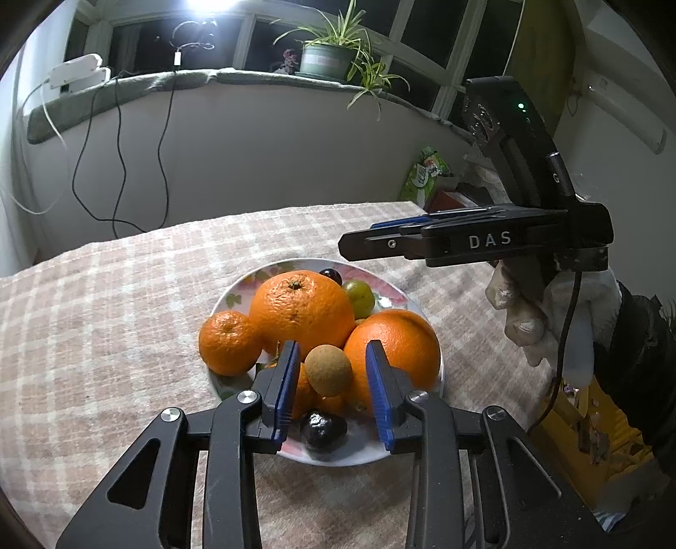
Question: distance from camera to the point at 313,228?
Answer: 34.2 cm

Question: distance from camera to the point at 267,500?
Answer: 11.4 cm

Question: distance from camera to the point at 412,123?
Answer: 72.1 cm

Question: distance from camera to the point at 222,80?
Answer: 36.9 cm

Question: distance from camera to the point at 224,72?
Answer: 36.1 cm

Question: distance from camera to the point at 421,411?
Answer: 6.8 cm

